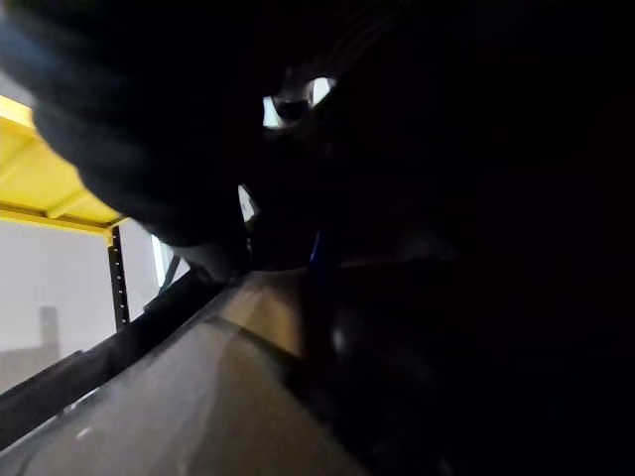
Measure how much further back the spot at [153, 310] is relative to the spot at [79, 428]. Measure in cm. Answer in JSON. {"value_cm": 4.6}
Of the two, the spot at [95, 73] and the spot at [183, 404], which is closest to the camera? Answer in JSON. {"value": "spot at [95, 73]"}
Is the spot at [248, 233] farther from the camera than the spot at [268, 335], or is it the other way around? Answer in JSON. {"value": "spot at [248, 233]"}
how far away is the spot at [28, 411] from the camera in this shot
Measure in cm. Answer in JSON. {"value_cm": 10.8}
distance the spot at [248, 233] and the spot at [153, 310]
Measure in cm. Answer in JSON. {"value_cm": 7.2}
